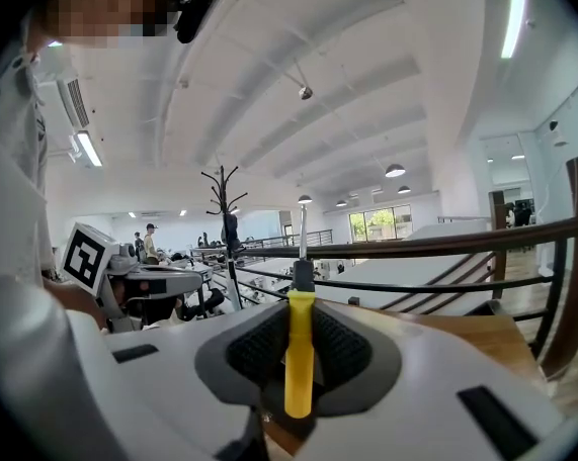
Next, the distance between the surface at (193, 140) and the surface at (263, 145).
[A] 2.04m [B] 3.52m
=> A
closer to camera: the surface at (342, 215) or the surface at (299, 163)?
[A] the surface at (342, 215) [B] the surface at (299, 163)
=> B
Find the distance between the surface at (193, 140) and the camera.
[A] 6.78m [B] 3.50m
=> B
Find the distance between the surface at (322, 172) and the camera.
[A] 6.18m [B] 9.87m [C] 15.76m [D] 25.17m
=> A
How far would I have to move to get from the surface at (319, 283) to the surface at (275, 172) in a straight line?
[A] 10.19m [B] 5.89m [C] 17.60m [D] 30.42m
=> B
What is the Euclidean distance between the surface at (299, 163) and the surface at (342, 215)?
[A] 3.18m [B] 6.81m [C] 14.59m [D] 1.49m
=> A
Taking the surface at (319, 283) as the closer one, how much farther is the surface at (263, 145)?
[A] 3.47m [B] 2.11m
=> A
